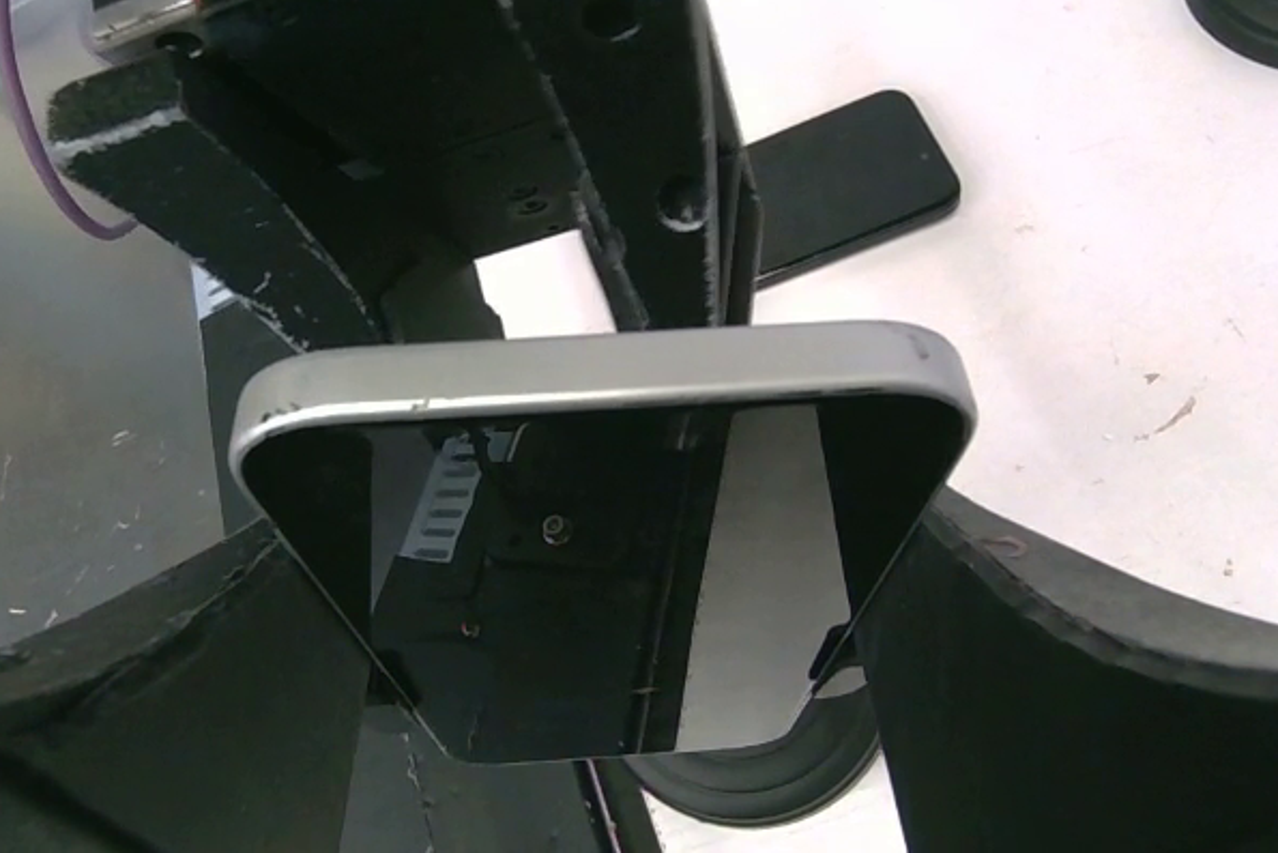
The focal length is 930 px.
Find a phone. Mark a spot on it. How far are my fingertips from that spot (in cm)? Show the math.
Where the fingertips would meet: pixel (614, 456), depth ≈ 14.9 cm
Phone: pixel (591, 518), depth ≈ 10.3 cm
Forward = object depth - fingertip depth = 10.3 - 14.9 = -4.6 cm
Right of the fingertips ≈ -0.2 cm
Down from the fingertips ≈ 0.1 cm
Total distance = sqrt(forward^2 + right^2 + down^2) = sqrt((-4.6)^2 + (-0.2)^2 + 0.1^2) = 4.6 cm
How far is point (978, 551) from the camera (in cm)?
9.9
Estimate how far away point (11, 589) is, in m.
0.449
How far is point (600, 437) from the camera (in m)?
0.091
